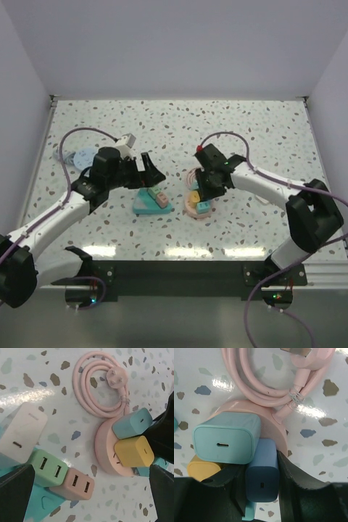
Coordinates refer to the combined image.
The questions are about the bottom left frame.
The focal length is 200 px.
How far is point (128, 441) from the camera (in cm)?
28.3
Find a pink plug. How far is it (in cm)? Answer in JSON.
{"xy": [75, 485], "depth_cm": 21.6}
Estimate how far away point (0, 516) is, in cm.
9.8
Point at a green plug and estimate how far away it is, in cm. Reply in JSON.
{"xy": [47, 467], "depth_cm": 19.8}
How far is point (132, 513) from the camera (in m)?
0.380
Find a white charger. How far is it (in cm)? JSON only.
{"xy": [14, 439], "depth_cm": 16.8}
